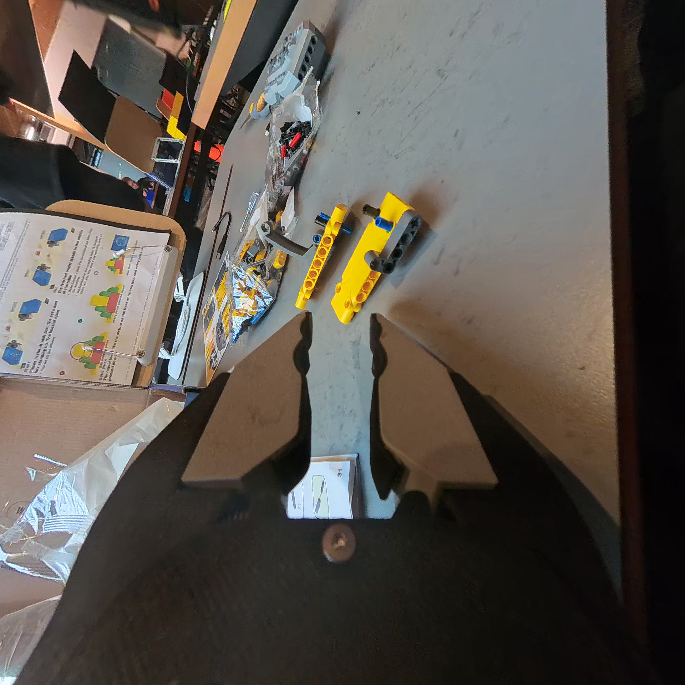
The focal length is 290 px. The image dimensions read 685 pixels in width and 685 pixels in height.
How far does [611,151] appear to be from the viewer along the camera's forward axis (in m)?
0.092

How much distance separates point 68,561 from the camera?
0.242 metres

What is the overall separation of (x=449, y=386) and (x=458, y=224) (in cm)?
8.3

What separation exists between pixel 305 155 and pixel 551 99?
23.2 cm

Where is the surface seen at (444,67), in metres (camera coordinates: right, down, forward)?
(0.057, -0.154, 0.161)

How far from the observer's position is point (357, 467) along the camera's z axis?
14.9 cm

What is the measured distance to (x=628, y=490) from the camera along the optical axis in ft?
0.245

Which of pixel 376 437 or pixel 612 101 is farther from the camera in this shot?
pixel 612 101

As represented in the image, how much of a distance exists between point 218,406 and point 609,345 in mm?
113

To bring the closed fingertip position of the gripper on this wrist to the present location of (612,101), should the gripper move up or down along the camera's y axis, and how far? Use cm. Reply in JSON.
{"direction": "up", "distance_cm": 6.5}

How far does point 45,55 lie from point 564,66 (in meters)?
7.378

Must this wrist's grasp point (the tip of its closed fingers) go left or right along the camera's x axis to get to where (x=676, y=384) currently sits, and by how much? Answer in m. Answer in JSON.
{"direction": "right", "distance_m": 0.087}

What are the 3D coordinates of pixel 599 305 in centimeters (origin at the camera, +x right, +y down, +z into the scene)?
(7.7, -1.1, 8.6)

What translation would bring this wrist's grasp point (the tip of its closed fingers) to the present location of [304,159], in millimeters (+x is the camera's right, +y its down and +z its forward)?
(-39, -173, 143)

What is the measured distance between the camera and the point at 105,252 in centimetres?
50.4

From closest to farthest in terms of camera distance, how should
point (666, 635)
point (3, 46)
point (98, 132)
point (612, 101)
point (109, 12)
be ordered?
1. point (666, 635)
2. point (612, 101)
3. point (109, 12)
4. point (98, 132)
5. point (3, 46)

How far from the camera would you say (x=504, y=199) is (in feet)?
0.384

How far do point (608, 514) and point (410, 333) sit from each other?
0.089 meters

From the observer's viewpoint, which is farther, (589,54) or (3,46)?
(3,46)

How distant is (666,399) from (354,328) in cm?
12.8

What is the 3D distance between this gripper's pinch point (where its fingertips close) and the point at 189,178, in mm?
2130

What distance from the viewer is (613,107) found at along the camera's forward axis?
0.095 m

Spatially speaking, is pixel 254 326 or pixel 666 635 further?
pixel 254 326

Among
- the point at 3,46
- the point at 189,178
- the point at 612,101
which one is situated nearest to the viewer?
the point at 612,101

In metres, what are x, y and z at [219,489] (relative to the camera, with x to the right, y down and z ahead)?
(-0.026, 0.032, 0.062)

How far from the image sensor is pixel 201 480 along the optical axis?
6.3cm

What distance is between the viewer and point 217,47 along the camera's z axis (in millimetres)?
537
